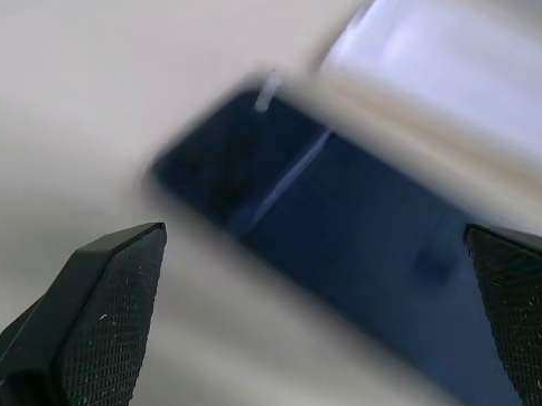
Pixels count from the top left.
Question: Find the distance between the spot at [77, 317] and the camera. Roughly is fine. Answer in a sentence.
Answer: Its depth is about 62 mm.

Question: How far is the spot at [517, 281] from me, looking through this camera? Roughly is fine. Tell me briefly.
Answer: Approximately 80 mm.

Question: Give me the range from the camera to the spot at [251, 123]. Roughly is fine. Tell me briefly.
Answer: About 171 mm.

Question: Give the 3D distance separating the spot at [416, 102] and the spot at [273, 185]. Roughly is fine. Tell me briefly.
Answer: Just about 89 mm.

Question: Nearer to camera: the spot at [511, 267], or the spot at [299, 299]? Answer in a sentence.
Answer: The closer one is the spot at [511, 267].

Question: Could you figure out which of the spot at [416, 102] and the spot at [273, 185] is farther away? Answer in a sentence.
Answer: The spot at [416, 102], it's more distant.

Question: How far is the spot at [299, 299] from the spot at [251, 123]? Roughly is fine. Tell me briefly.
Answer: ~72 mm

